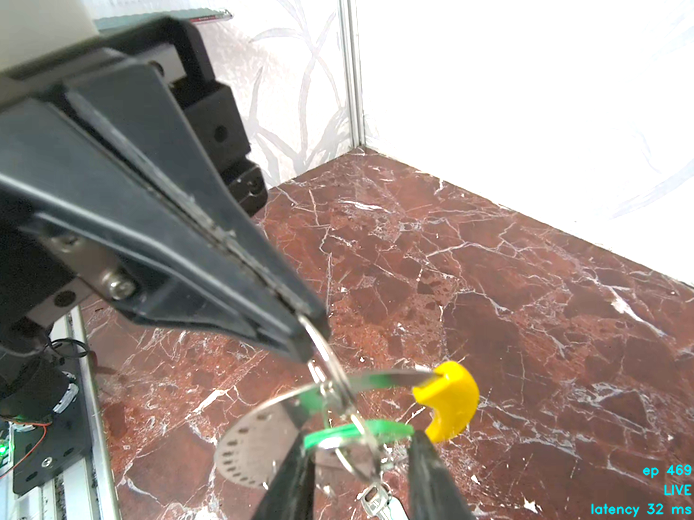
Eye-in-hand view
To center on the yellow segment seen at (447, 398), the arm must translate right.
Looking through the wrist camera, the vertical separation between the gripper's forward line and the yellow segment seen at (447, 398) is 1 centimetre up.
